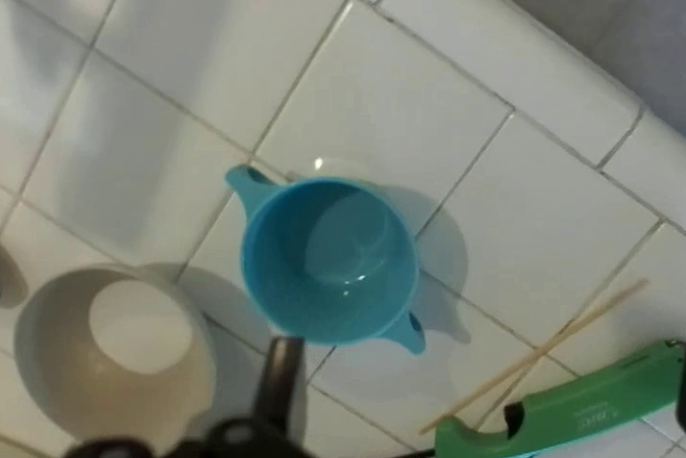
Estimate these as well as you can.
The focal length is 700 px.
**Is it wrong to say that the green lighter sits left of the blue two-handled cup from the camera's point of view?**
yes

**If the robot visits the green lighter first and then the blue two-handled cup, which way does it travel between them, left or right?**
left

